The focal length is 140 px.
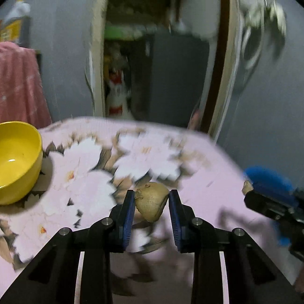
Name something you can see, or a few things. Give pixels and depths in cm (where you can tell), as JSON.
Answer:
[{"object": "crumpled brown scrap", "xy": [150, 203], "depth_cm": 10.7}, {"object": "yellow bowl", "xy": [4, 161]}, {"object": "pink floral tablecloth", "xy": [196, 163], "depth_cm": 22.8}, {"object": "open doorway", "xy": [154, 70], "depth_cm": 86.6}]

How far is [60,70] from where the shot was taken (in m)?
0.41

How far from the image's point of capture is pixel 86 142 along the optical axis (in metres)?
0.22

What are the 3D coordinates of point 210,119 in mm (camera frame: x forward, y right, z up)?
(899, 392, 224)

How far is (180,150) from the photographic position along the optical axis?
9.54 inches

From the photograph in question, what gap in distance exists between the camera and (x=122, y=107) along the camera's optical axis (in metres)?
1.50

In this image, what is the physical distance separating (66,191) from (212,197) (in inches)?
7.96

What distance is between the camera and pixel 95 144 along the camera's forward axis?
21.7 cm

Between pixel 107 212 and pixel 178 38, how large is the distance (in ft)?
3.57

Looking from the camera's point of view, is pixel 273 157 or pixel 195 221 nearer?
pixel 195 221

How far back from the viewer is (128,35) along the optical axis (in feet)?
4.18

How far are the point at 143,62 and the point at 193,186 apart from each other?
3.495 feet

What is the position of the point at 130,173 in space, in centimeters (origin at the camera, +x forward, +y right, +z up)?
(19.8, -3.1, -3.0)

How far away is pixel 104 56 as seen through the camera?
1142 millimetres

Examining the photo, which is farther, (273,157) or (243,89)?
(243,89)

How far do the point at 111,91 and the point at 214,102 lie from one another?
3.363 ft

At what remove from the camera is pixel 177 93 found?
3.421 feet

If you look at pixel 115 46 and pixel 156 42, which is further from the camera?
pixel 115 46
